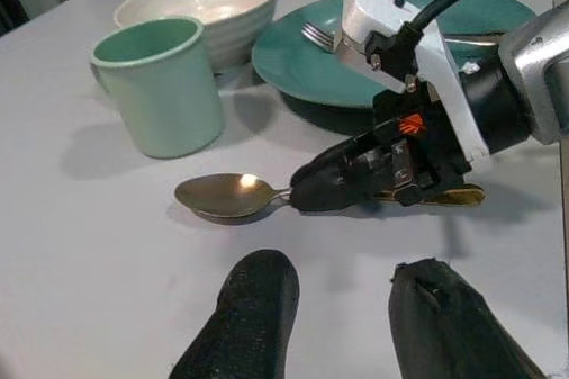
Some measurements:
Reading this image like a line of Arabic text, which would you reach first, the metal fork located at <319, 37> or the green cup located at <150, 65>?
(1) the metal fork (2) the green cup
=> 1
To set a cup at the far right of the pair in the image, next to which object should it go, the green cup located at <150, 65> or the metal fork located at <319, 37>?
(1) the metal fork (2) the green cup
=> 1
